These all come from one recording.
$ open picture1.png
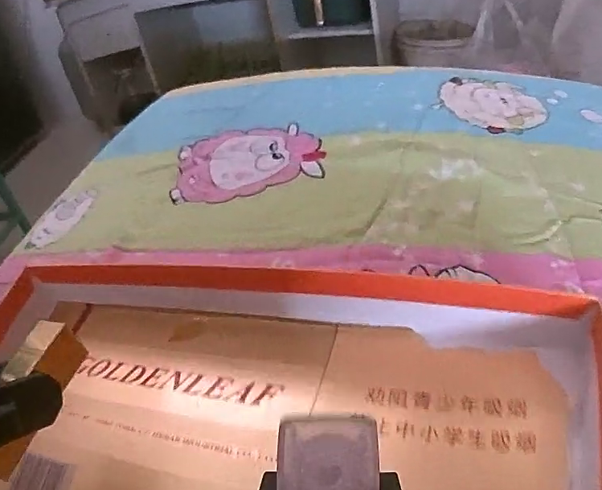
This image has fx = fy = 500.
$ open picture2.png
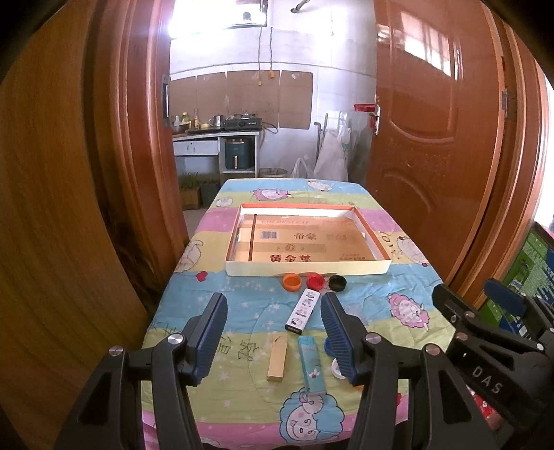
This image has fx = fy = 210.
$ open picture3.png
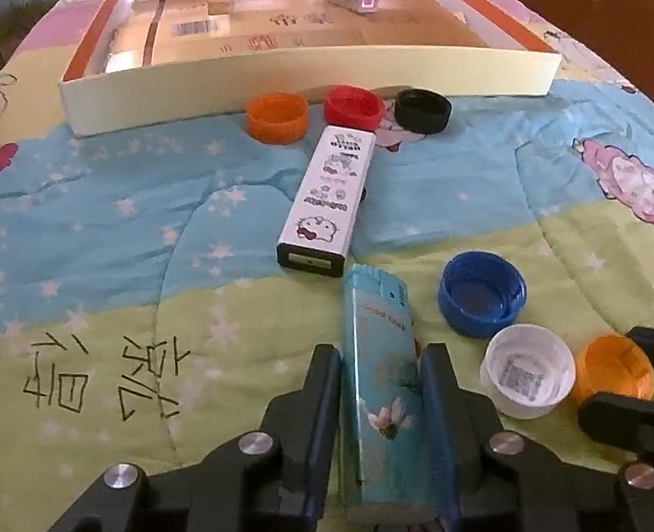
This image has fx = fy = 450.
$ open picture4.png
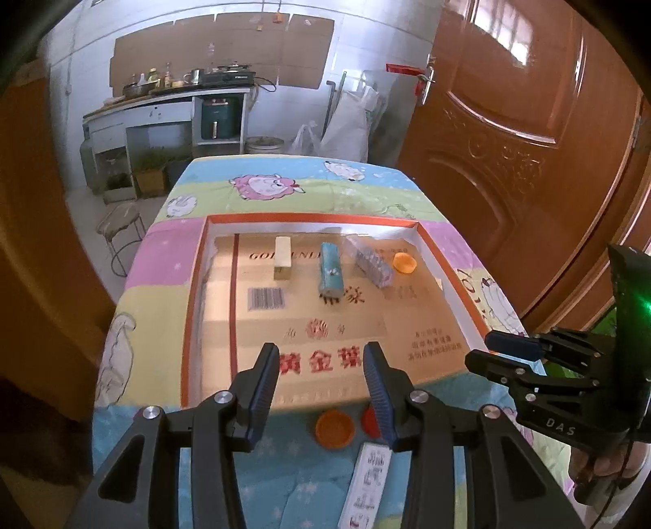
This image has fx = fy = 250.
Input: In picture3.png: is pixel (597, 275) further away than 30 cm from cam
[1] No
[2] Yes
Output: [1] No
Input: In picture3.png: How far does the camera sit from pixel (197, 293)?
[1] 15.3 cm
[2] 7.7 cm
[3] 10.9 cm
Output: [1] 15.3 cm
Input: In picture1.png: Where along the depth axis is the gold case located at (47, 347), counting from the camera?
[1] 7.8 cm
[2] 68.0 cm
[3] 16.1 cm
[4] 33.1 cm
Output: [3] 16.1 cm
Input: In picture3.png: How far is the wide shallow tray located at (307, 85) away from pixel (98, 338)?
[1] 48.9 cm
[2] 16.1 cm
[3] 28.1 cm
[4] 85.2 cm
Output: [2] 16.1 cm
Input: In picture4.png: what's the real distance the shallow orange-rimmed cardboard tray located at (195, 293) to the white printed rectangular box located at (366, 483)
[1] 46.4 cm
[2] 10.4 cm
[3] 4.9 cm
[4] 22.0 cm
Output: [4] 22.0 cm
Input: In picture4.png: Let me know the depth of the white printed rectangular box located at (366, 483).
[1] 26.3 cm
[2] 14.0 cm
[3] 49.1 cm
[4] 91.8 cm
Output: [2] 14.0 cm
